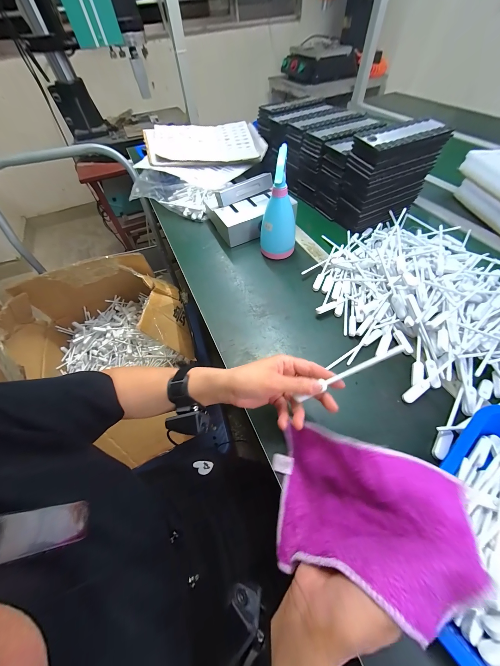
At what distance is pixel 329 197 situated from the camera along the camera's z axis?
60.7cm

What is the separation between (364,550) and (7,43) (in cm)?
235.1

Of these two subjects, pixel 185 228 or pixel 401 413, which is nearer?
pixel 401 413

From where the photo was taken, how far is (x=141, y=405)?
351 mm

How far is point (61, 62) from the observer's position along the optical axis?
0.89m

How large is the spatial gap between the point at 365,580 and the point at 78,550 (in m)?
0.23

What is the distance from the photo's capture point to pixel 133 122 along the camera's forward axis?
113.7 cm

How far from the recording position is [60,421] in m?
0.24

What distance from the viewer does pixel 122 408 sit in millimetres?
352

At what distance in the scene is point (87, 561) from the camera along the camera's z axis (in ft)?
0.62

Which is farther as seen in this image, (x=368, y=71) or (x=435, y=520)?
(x=368, y=71)

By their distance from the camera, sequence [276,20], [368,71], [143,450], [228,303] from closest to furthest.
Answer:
[228,303] < [143,450] < [368,71] < [276,20]

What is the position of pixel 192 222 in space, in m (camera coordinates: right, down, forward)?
(-0.167, -0.322, 0.664)

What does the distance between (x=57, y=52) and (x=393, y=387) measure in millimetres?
1601

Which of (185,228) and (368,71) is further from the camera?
(368,71)

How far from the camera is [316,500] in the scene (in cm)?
28.0

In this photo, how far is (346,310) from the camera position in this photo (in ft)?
1.48

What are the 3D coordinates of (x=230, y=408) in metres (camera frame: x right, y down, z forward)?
(-0.092, 0.361, 1.092)

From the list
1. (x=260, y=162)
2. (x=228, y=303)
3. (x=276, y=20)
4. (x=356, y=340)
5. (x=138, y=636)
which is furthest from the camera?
(x=276, y=20)

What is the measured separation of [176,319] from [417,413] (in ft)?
1.85

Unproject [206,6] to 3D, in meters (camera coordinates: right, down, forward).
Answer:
(-0.275, -2.085, 1.453)

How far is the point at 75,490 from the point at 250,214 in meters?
0.61

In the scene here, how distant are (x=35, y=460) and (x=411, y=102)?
80.76 inches
